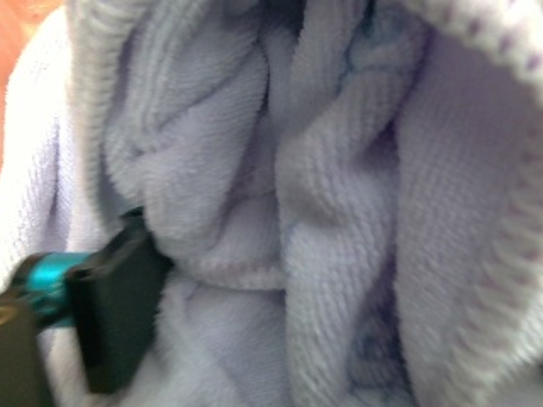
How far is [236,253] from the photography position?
86mm

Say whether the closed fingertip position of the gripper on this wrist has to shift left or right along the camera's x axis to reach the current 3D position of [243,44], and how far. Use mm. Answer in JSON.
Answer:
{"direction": "left", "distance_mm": 20}

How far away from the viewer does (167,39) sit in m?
0.071

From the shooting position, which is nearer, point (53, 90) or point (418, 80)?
point (418, 80)

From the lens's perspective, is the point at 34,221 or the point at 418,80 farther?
the point at 34,221

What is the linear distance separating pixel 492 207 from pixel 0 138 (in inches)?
4.83

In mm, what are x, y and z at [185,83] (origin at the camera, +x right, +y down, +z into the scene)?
(-18, -25, 76)

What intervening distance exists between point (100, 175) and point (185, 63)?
0.033 m

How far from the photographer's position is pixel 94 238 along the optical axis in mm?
94

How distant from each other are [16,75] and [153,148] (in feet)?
0.232

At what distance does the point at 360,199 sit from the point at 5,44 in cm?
14.0

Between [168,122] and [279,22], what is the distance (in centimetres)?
3.2

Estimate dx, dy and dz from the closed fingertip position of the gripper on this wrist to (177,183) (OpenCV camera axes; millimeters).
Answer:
(-34, -12, -34)

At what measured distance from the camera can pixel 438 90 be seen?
0.059 m

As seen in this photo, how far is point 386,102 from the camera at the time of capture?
6.2 cm

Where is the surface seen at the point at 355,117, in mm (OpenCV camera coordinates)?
(15, -15, 64)

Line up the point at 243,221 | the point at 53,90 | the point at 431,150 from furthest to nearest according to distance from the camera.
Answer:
the point at 53,90 → the point at 243,221 → the point at 431,150

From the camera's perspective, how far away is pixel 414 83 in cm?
6.2

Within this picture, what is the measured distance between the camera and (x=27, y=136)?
0.339 feet

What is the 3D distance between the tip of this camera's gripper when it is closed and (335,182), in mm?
48

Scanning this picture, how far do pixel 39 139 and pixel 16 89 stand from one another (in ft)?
0.078

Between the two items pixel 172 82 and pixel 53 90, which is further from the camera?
pixel 53 90

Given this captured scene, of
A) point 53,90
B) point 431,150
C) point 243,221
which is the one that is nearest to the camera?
point 431,150

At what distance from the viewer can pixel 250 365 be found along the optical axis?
82 millimetres

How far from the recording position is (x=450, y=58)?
0.186 feet

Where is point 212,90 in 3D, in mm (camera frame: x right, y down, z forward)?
(-12, -24, 79)
